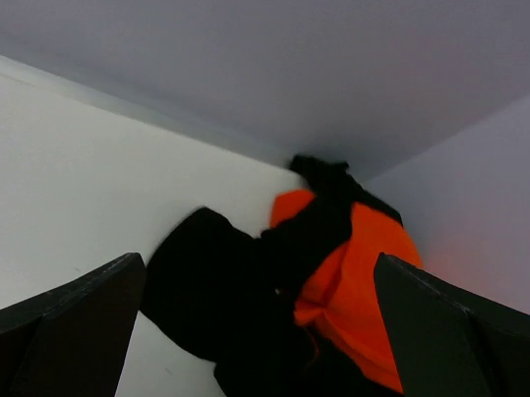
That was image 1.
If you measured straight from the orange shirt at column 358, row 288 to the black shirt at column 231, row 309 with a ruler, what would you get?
roughly 4.8 in

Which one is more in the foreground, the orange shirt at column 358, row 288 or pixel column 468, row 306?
pixel column 468, row 306

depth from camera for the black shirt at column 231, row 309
roughly 14.6 in

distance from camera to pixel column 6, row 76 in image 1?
roughly 13.7 in

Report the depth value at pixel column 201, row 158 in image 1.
roughly 16.8 in

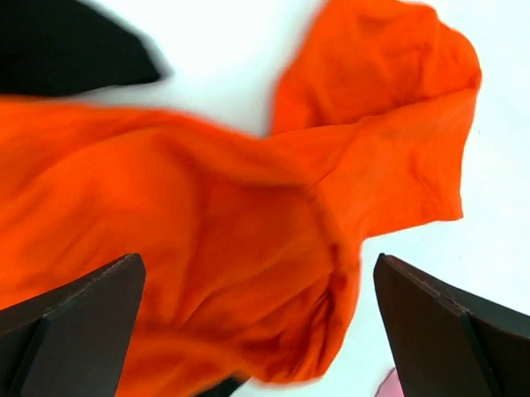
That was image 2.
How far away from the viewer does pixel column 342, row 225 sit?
roughly 10.4 in

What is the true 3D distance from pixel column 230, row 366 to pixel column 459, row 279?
roughly 9.5 in

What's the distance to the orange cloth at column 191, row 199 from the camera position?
roughly 9.8 in

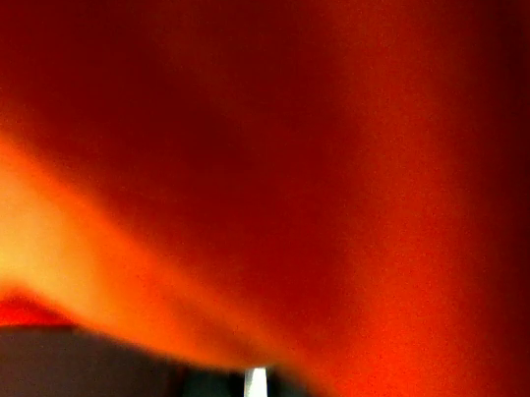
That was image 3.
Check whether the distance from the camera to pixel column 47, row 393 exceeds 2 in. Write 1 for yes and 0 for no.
0

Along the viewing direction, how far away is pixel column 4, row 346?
roughly 1.2 in

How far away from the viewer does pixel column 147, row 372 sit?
roughly 1.6 in

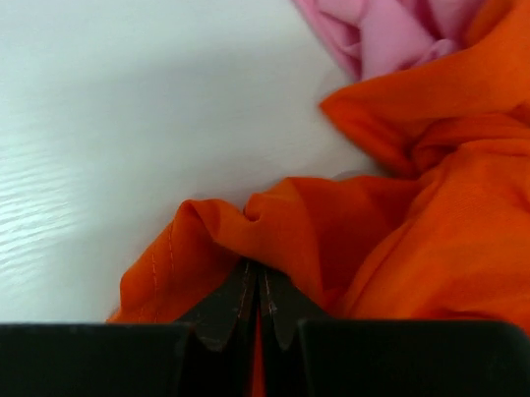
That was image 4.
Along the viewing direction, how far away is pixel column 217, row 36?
roughly 5.8 in

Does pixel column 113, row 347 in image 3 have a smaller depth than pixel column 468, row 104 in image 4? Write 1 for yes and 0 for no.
1

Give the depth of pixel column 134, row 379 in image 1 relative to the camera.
roughly 12.7 in

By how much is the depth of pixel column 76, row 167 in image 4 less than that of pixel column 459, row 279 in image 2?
9.6 in

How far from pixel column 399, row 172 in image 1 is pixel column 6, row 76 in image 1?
roughly 17.4 in

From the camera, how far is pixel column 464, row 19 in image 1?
roughly 12.1 in

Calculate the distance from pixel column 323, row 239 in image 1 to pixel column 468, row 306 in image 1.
roughly 11.9 in

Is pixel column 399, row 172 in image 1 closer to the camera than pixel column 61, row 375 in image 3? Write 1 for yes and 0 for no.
0

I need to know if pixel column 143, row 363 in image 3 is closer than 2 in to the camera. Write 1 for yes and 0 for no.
1

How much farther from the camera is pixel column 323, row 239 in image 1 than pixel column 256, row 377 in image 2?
4.9 in

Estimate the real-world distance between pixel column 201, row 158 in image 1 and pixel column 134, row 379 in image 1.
roughly 9.0 in

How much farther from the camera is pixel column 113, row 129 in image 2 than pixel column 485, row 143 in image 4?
3.5 in

